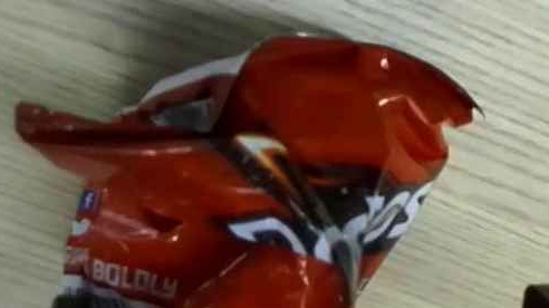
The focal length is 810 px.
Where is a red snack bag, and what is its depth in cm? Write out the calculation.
Pixel: (263, 170)
Edge pixels: (24, 140), (359, 290)
Size in pixels = sqrt((359 - 24)^2 + (290 - 140)^2) = 367 px
Actual size: about 7.7 cm
Depth = focal length * actual size / size in pixels = 810 * 7.7 / 367 = 17.0 cm
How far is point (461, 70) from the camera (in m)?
0.23
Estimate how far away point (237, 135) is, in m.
0.16
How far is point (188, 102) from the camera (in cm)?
17.2
